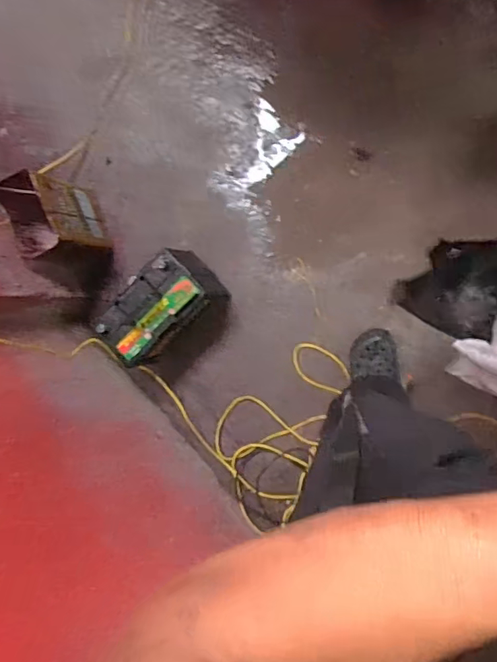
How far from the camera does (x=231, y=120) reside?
126.8cm

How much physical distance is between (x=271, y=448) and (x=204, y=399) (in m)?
0.21

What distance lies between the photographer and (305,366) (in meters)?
1.29

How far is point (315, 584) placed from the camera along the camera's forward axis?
0.801 ft

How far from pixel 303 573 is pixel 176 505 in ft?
3.20

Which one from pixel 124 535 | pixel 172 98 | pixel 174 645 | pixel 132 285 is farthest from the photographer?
pixel 172 98

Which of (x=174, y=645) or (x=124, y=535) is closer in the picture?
(x=174, y=645)

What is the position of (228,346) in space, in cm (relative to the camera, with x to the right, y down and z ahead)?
(-4.9, 4.0, 131.9)

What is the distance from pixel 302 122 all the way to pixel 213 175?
0.25 meters

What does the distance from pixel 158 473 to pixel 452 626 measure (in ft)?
3.30

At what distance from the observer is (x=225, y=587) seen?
245 millimetres

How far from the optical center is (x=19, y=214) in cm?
120.2

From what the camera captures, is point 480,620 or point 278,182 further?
point 278,182

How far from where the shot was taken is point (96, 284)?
1.35m

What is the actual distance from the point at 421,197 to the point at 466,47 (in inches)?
12.66

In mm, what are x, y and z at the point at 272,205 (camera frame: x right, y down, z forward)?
(61, -308, 1293)

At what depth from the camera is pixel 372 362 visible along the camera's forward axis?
47.97 inches

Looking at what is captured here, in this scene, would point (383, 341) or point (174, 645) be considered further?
point (383, 341)

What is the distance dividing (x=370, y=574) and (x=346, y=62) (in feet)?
3.98

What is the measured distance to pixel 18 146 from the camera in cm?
143.9

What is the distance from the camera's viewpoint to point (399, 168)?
122.7cm

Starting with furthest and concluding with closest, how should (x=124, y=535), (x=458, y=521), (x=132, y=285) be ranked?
(x=132, y=285) > (x=124, y=535) > (x=458, y=521)

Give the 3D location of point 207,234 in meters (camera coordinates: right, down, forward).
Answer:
(-0.101, -0.241, 1.319)
